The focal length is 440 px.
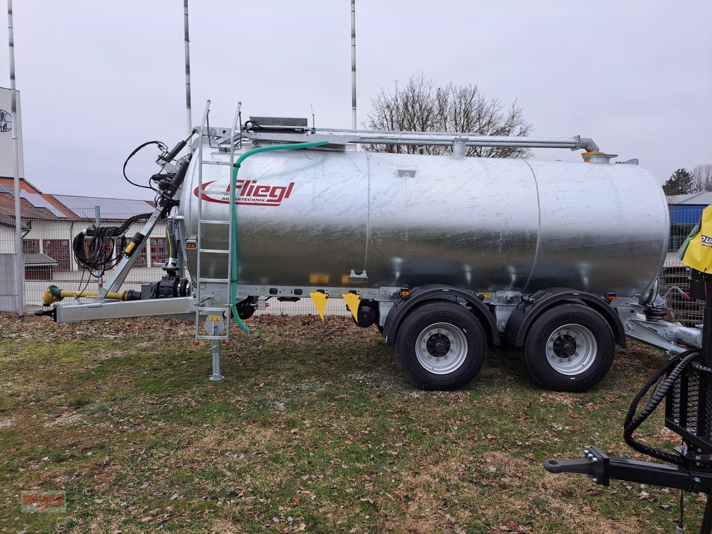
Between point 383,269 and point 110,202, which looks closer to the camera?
point 383,269

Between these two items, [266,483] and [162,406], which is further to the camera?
[162,406]

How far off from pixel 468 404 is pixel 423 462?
150cm

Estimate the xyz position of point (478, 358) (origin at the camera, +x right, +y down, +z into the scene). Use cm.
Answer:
(151, 113, 541)

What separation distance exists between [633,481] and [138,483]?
3.55 m

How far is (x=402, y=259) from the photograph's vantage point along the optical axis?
5.57m

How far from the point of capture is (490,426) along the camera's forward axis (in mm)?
4566

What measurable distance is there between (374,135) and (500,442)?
4.07 metres

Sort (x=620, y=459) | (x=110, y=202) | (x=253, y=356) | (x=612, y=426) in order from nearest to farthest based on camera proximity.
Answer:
(x=620, y=459), (x=612, y=426), (x=253, y=356), (x=110, y=202)

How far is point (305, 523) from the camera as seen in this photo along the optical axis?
3027 millimetres

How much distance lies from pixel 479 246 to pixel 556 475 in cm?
274

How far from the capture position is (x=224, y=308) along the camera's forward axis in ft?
18.4

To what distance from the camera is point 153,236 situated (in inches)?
262

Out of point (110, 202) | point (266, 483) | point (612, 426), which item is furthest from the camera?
point (110, 202)

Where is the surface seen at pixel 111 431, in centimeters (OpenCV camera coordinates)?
(-249, 168, 448)

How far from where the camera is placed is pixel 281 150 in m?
5.68

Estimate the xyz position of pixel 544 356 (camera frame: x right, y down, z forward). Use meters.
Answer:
(2.32, 1.10, 5.41)

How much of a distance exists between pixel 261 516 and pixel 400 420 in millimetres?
1980

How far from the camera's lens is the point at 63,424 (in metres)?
4.65

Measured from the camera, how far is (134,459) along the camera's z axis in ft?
12.7

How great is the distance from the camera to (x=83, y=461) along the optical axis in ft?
12.7

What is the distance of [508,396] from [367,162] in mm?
3457

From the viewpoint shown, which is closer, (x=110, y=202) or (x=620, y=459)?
(x=620, y=459)
